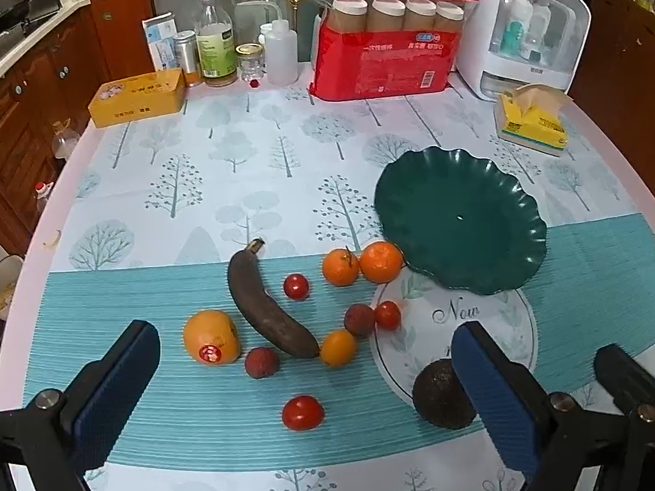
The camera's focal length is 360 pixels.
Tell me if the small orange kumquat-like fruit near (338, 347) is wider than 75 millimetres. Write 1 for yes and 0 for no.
0
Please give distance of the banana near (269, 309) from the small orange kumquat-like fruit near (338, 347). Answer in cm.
7.5 centimetres
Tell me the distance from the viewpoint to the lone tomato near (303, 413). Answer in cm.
27.3 centimetres
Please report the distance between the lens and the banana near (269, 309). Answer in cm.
33.3 centimetres
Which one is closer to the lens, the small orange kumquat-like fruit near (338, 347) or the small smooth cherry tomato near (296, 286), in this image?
The small orange kumquat-like fruit
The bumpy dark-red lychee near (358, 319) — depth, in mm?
331 millimetres
